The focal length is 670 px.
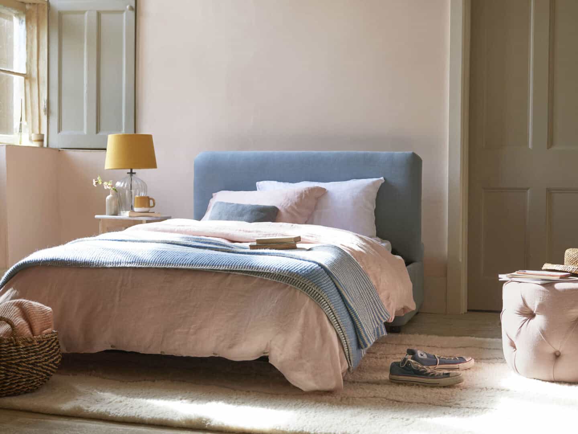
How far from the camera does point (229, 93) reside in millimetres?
5062

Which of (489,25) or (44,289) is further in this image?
(489,25)

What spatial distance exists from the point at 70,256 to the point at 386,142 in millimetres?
2521

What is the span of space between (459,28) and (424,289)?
1.79m

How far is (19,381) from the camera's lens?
8.39 feet

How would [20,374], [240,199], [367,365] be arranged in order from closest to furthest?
[20,374] < [367,365] < [240,199]

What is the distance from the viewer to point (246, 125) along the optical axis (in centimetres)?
504

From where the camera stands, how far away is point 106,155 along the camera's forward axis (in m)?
4.81

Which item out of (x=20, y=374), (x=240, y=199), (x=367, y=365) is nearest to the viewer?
(x=20, y=374)

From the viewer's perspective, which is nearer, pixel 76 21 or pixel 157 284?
pixel 157 284

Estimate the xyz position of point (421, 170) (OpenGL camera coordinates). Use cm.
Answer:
(91, 32, -460)

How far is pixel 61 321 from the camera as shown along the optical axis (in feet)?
9.59

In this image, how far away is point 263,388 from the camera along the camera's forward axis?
2.71 metres

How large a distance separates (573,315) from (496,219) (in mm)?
1930

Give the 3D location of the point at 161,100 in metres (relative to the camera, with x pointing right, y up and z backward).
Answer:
(-0.99, 0.90, -5.20)

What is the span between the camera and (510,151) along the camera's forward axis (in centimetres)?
458

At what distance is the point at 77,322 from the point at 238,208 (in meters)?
1.51

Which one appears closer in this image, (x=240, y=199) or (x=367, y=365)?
(x=367, y=365)

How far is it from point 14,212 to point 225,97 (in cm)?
179

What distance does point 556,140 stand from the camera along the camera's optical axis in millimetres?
4520

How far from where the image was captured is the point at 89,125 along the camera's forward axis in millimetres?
5309

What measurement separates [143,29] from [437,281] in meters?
2.92

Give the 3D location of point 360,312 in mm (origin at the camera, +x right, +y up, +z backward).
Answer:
(308, -414, -2898)
